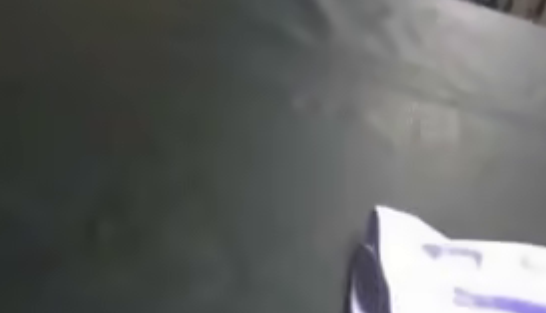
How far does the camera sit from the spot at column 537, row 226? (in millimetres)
327 mm

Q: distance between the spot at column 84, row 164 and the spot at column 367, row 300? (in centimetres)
13.8 cm

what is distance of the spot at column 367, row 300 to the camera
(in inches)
9.8 in

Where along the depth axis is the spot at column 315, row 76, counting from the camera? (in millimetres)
408 mm

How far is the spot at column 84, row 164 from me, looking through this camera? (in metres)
0.304 m

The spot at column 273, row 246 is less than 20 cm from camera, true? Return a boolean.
false

